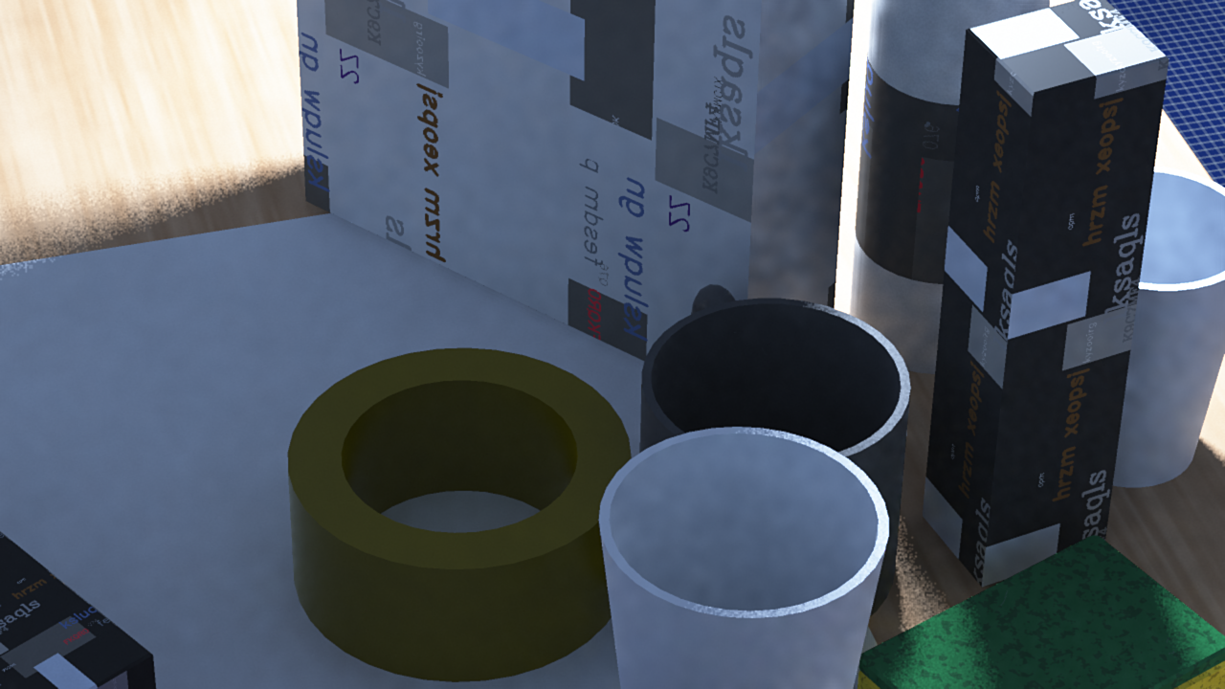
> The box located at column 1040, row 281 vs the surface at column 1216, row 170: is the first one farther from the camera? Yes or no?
No.
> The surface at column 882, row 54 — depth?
About 1.20 m.
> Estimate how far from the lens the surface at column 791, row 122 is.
About 1.20 m.
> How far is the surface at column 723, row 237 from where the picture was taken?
About 1.21 m.
